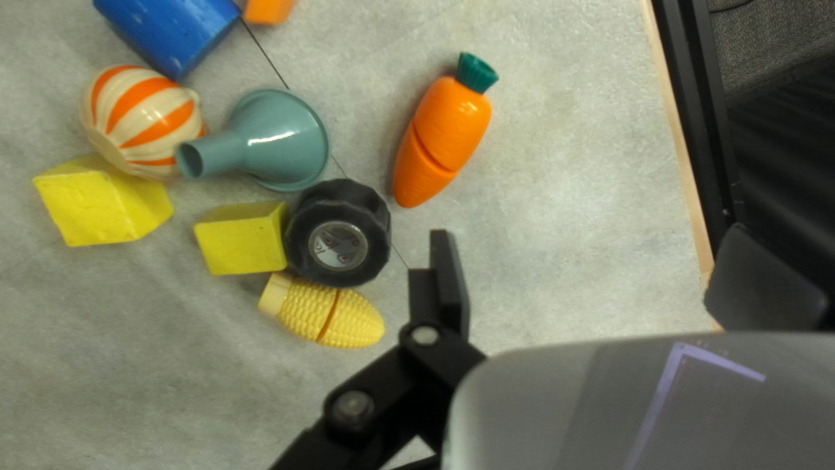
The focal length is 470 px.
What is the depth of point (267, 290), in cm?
26.4
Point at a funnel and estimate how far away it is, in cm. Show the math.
Location: (283, 139)
Edges: (249, 175), (261, 89)
Apparent size = √((261 − 249)² + (175 − 89)²) = 87 px
Physical size ≈ 4.2 cm
Distance from the camera = focal length × physical size / apparent size = 470 × 4.2 / 87 = 22.7 cm
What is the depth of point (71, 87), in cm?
23.0
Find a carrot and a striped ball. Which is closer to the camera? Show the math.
Carrot: pixel (445, 131), depth ≈ 21.4 cm
Striped ball: pixel (139, 118), depth ≈ 19.2 cm
Depths: 19.2 < 21.4
Closer to the camera: striped ball
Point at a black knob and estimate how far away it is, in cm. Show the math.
Location: (339, 239)
Edges: (320, 283), (363, 185)
Apparent size = √((363 − 320)² + (283 − 185)²) = 107 px
Physical size ≈ 5.8 cm
Distance from the camera = focal length × physical size / apparent size = 470 × 5.8 / 107 = 25.5 cm
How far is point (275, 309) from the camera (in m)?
0.267
